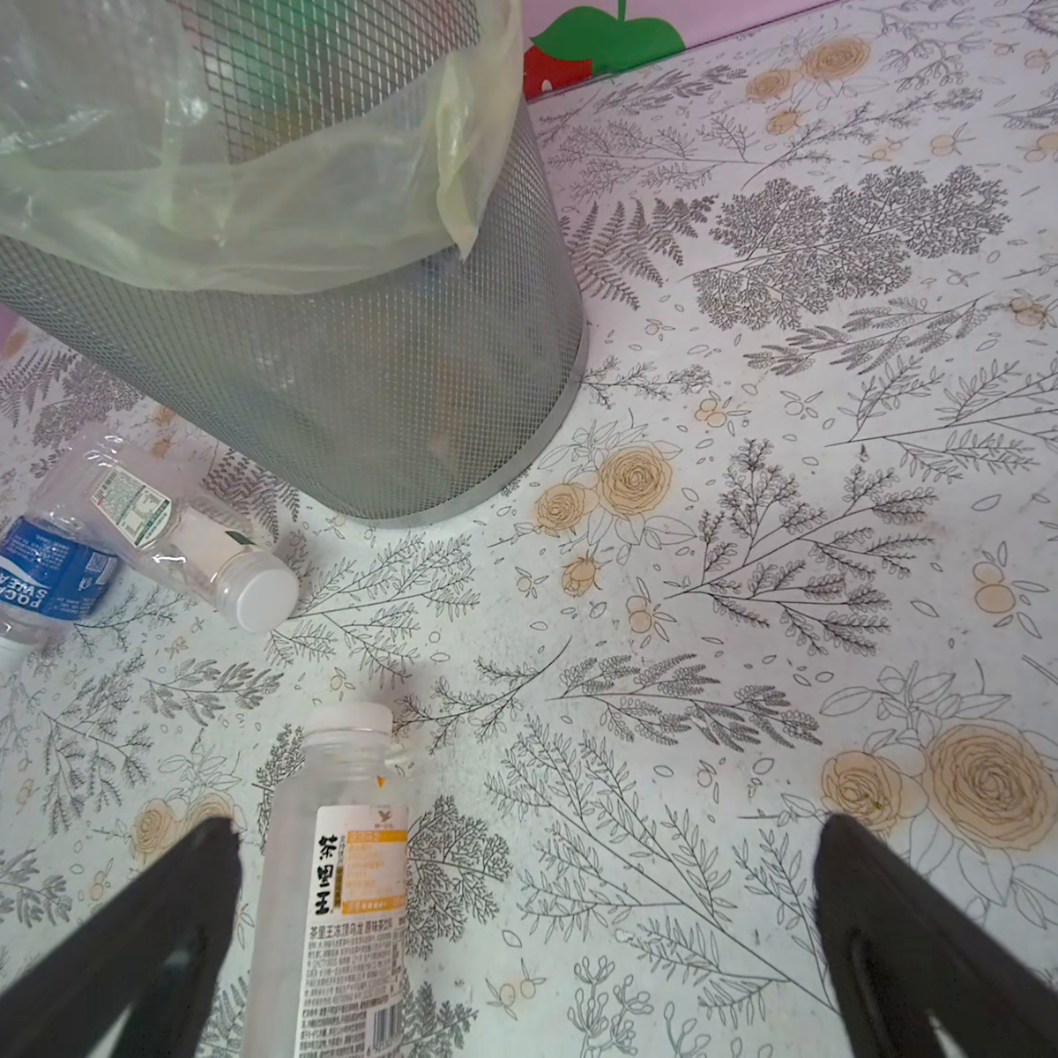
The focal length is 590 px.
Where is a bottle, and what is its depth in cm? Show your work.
Position in the image: (334, 875)
Edges: (262, 878), (405, 884)
Size in pixels = √((405 - 262)² + (884 - 878)²) = 143 px
Real size ≈ 5.6 cm
Depth = focal length × real size / size in pixels = 590 × 5.6 / 143 = 23.1 cm
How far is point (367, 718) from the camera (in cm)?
26.7
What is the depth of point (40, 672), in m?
0.42
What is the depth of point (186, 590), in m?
0.36
